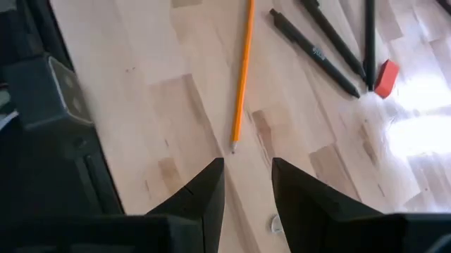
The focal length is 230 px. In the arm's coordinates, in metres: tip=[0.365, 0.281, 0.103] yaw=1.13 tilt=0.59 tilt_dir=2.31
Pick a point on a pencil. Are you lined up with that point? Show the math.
Pencil: pixel (242, 88)
Where the gripper would land: (213, 166)
Error right in the picture ≈ 0.028 m
Error up in the picture ≈ 0.076 m
Picture right, in the arm's axes = (cos(yaw), sin(yaw)) = (cos(1.13), sin(1.13)) = (0.427, 0.904)
Picture up, in the arm's axes = (-sin(yaw), cos(yaw)) = (-0.904, 0.427)
Move = error right · picture right + error up · picture up = 0.028 · (0.427, 0.904) + 0.076 · (-0.904, 0.427) = (-0.057, 0.058) m
Goal = tip + move = (0.365, 0.281) + (-0.057, 0.058) = (0.308, 0.339) m
Length of the move = √((-0.057)² + 0.058²) = 0.081 m
Lined up (within 0.02 m)? 0.081 ≥ 0.02, so no
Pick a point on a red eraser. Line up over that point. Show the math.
Red eraser: pixel (389, 72)
Where the gripper would land: (213, 166)
Error right in the picture ≈ 0.225 m
Error up in the picture ≈ 0.117 m
Picture right, in the arm's axes = (cos(yaw), sin(yaw)) = (cos(1.13), sin(1.13)) = (0.427, 0.904)
Picture up, in the arm's axes = (-sin(yaw), cos(yaw)) = (-0.904, 0.427)
Move = error right · picture right + error up · picture up = 0.225 · (0.427, 0.904) + 0.117 · (-0.904, 0.427) = (-0.010, 0.253) m
Goal = tip + move = (0.365, 0.281) + (-0.010, 0.253) = (0.355, 0.534) m
Length of the move = √((-0.010)² + 0.253²) = 0.253 m
Already lined up (within 0.02 m)? 0.253 ≥ 0.02, so no
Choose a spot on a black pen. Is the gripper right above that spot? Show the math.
Black pen: pixel (282, 24)
Where the gripper would land: (213, 166)
Error right in the picture ≈ 0.075 m
Error up in the picture ≈ 0.155 m
Picture right, in the arm's axes = (cos(yaw), sin(yaw)) = (cos(1.13), sin(1.13)) = (0.427, 0.904)
Picture up, in the arm's axes = (-sin(yaw), cos(yaw)) = (-0.904, 0.427)
Move = error right · picture right + error up · picture up = 0.075 · (0.427, 0.904) + 0.155 · (-0.904, 0.427) = (-0.108, 0.134) m
Goal = tip + move = (0.365, 0.281) + (-0.108, 0.134) = (0.257, 0.415) m
Length of the move = √((-0.108)² + 0.134²) = 0.172 m
Lined up (within 0.02 m)? 0.172 ≥ 0.02, so no
